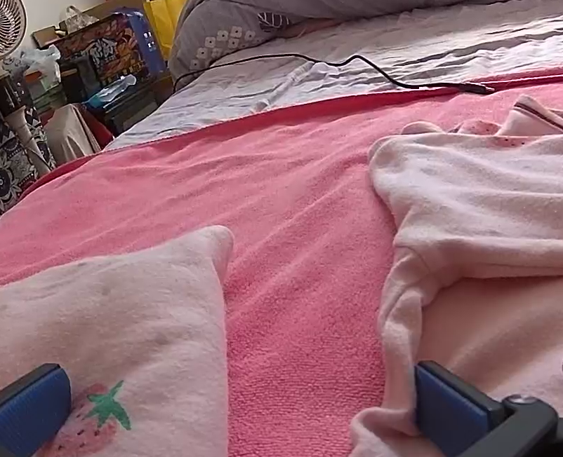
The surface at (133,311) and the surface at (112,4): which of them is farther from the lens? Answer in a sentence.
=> I think the surface at (112,4).
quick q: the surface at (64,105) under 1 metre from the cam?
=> No.
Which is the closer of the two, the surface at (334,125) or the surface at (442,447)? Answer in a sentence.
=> The surface at (442,447) sits closer.
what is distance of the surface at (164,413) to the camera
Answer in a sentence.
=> It's about 0.128 metres away.
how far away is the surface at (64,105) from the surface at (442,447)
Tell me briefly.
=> Estimated: 1.822 metres.
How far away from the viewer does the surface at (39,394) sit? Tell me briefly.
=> Depth: 0.116 metres.
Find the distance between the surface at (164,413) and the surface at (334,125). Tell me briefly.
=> ~0.317 metres
